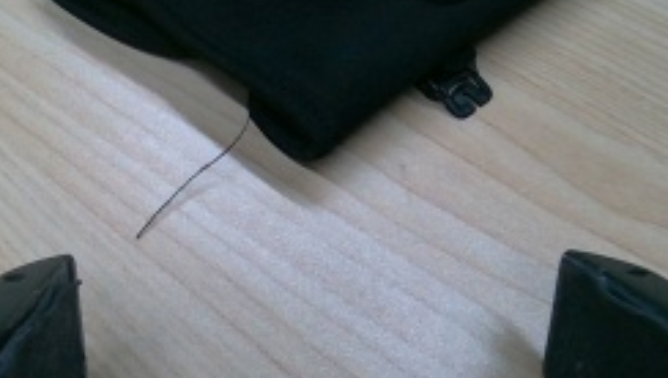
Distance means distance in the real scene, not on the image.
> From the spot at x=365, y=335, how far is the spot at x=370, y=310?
0.5 cm.
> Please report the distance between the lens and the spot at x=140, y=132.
12.5 cm.
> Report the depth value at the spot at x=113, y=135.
12.4 cm.
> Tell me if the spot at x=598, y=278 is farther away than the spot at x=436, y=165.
No.
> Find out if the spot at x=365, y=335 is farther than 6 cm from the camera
Yes.
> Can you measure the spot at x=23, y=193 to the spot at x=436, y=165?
8.5 cm.
